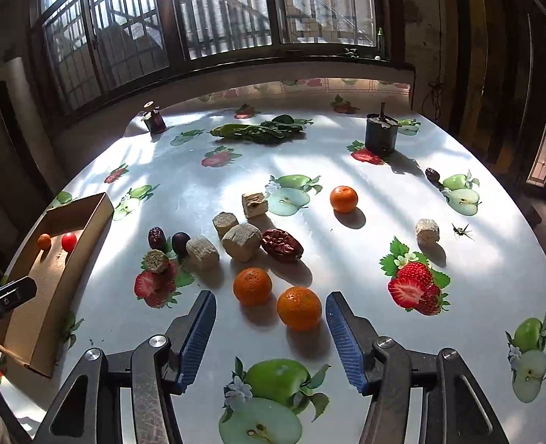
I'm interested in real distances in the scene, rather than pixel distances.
distance from the point at <341, 63> to the point at <455, 331> is roughly 127.9 cm
From the lens, the point at <237, 367> is about 15.7 cm away.
Between the point at <346, 226> and the point at <341, 63>, the one that comes first in depth is the point at <346, 226>.
The point at <347, 97> appears at a camera distance of 56.0 cm.
